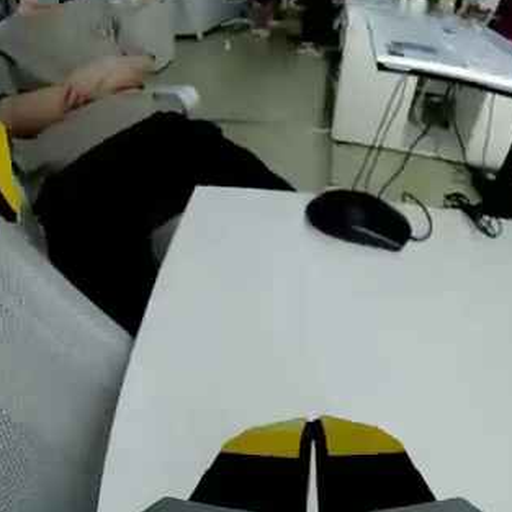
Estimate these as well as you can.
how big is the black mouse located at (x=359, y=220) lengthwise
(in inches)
about 4.6 in

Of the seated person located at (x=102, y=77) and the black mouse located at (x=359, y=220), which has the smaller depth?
the black mouse

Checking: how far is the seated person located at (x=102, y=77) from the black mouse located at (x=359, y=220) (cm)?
about 73.0 cm

